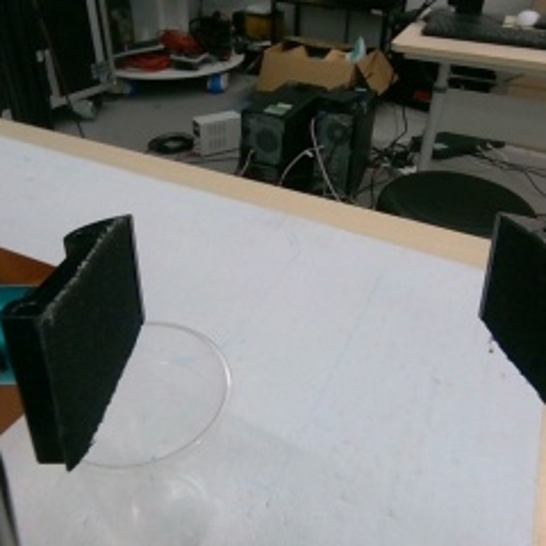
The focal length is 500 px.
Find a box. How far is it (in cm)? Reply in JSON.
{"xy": [308, 62], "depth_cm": 260.8}
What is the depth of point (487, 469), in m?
0.263
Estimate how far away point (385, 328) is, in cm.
34.9
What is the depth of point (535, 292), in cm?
9.3
